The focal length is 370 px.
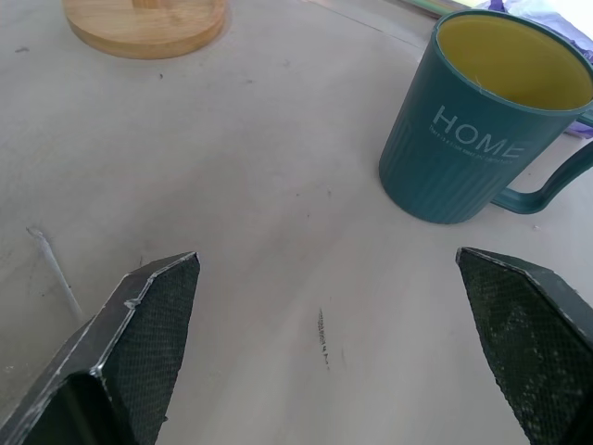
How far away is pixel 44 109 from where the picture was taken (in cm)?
22.5

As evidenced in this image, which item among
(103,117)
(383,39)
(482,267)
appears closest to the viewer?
(482,267)

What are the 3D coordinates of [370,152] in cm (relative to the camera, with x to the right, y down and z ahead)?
(5.1, -4.6, 23.8)

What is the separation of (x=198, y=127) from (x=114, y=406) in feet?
0.653

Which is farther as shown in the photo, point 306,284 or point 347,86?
point 347,86

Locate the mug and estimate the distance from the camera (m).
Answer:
(482, 140), 0.156 m

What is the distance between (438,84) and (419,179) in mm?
51

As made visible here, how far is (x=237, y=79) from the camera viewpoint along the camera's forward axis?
0.263 m

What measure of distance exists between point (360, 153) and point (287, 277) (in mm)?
102

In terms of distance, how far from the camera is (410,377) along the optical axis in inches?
6.36

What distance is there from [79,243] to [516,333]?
0.185 meters

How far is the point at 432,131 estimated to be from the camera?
168 mm

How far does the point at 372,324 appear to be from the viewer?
0.570 feet

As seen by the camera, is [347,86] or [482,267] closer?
[482,267]

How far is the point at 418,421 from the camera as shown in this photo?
152 millimetres

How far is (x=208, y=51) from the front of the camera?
0.275 meters

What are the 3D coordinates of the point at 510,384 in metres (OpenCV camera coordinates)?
(0.046, 0.034, 0.076)

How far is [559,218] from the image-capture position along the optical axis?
8.81 inches
